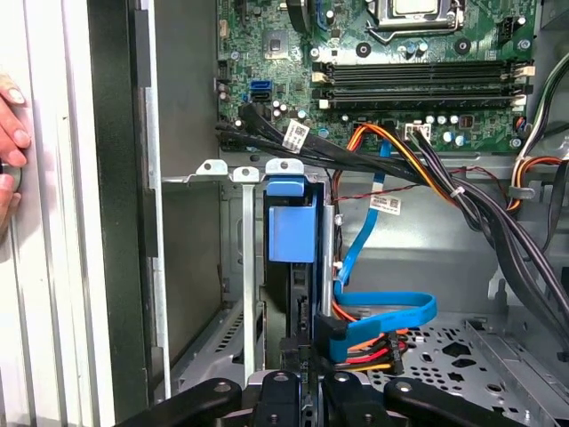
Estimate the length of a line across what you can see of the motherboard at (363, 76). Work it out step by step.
Actual span: about 23.8 cm
Edge pixels: (218, 76), (530, 76)
Span in pixels = 530 - 218 = 312 px
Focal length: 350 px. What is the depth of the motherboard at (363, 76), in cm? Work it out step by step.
Depth = focal length * actual span / span in pixels = 350 * 23.8 / 312 = 26.7 cm
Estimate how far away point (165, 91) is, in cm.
21.0
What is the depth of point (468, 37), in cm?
26.8
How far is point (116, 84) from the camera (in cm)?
15.0
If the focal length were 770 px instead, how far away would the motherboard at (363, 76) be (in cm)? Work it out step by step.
Depth = focal length * actual span / span in pixels = 770 * 23.8 / 312 = 58.7 cm
